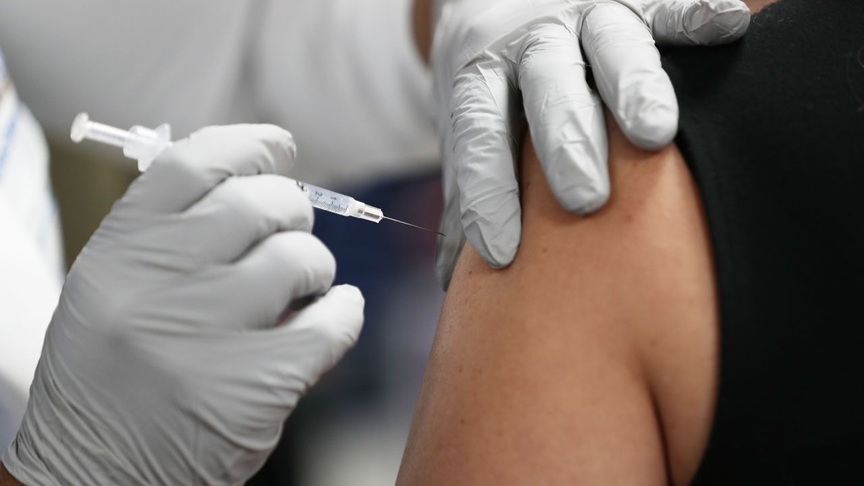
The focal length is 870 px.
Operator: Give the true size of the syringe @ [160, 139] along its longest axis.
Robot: Around 11.6 cm.
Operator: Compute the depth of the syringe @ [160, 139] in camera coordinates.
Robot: Around 26.6 cm.
